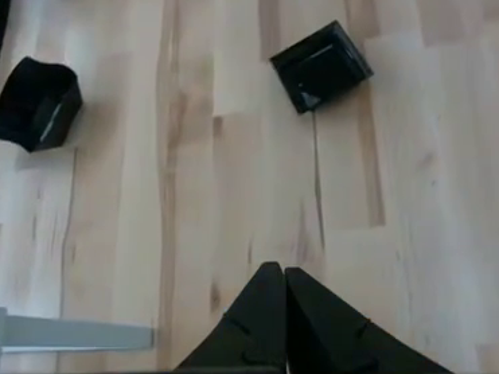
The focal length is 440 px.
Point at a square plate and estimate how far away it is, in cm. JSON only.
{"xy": [320, 67], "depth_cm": 33.8}
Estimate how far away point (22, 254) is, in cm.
40.2
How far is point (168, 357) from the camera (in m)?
0.325
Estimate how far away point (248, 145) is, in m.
0.355
